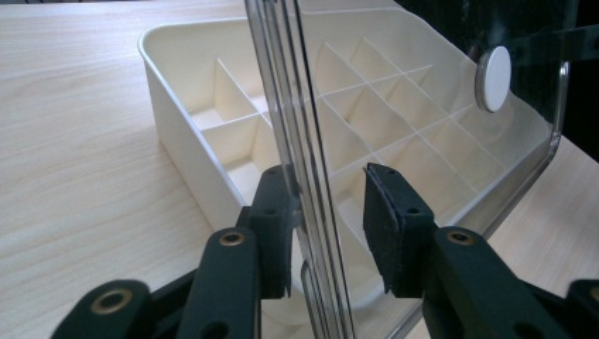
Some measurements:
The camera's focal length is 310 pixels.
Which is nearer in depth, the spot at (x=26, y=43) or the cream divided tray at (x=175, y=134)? The cream divided tray at (x=175, y=134)
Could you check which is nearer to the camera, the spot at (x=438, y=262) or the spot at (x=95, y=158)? The spot at (x=438, y=262)
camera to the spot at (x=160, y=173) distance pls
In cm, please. 21.7cm
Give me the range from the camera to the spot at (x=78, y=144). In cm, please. 20.9cm
